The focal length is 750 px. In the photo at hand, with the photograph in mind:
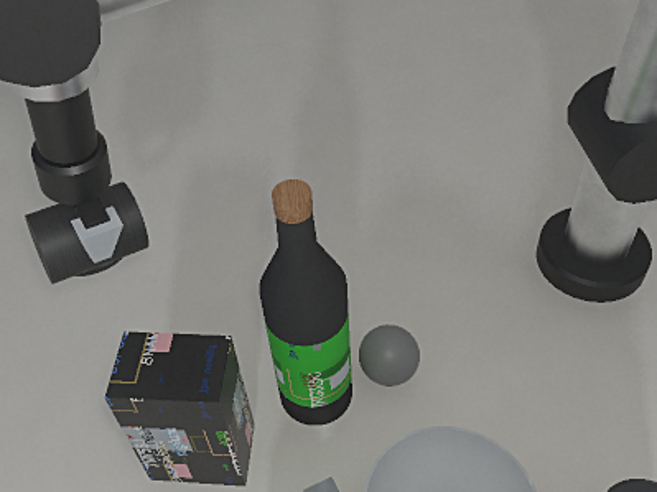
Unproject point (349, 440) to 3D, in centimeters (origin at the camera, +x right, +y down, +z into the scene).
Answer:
(2.1, 19.3, 75.2)

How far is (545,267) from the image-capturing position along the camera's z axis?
0.853 metres

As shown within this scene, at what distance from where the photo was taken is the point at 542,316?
835 mm

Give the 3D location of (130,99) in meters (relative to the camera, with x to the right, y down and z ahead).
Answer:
(-0.300, -0.222, 1.115)

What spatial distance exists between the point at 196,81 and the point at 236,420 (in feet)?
2.070

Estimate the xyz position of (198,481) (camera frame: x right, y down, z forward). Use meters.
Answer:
(-0.126, 0.228, 0.724)

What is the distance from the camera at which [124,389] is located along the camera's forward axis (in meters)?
0.608

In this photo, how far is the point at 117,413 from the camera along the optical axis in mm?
625

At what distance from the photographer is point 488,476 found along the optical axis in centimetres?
71.3

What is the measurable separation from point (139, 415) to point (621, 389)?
0.478 metres

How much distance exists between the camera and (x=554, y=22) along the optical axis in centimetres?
118.1

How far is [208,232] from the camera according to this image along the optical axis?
36.85 inches

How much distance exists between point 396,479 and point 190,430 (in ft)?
0.673

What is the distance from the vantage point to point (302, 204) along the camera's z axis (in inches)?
21.56

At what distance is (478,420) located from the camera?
760 millimetres
